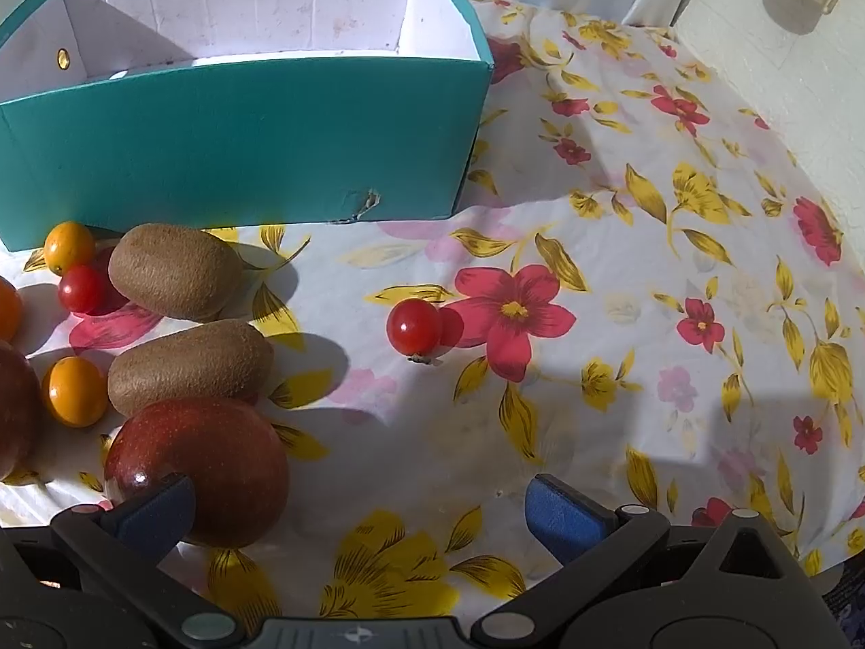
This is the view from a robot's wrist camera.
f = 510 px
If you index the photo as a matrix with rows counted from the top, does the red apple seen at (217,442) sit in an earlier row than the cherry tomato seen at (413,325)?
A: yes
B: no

B

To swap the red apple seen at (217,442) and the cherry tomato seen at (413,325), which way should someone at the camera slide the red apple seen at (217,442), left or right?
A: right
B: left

A

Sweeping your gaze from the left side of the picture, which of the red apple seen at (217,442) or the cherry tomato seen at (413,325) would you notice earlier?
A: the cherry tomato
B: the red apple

B

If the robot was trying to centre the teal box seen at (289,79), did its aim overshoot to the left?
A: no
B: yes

A

